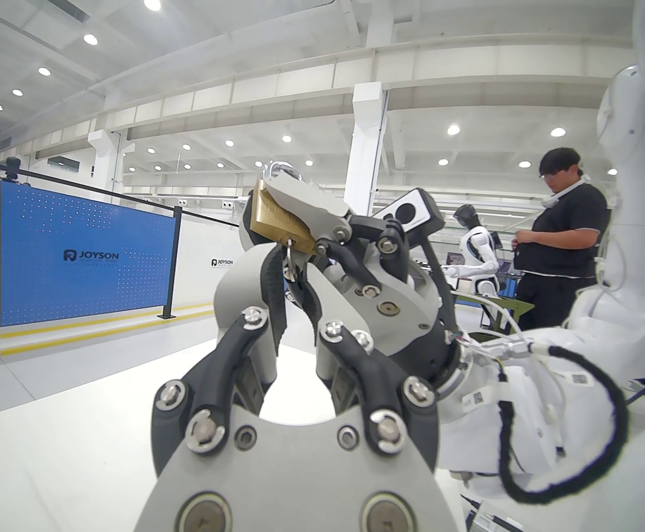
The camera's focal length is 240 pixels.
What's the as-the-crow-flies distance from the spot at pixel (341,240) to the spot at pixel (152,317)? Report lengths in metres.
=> Approx. 2.8 metres.
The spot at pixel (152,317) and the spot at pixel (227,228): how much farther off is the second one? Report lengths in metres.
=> Approx. 0.8 metres.
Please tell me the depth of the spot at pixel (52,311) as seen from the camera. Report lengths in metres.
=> Approx. 1.6 metres.
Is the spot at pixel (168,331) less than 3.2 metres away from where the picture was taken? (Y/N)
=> Y.
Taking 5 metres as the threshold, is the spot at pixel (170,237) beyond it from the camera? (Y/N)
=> N.
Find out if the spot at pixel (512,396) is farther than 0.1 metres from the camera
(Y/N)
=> Y.
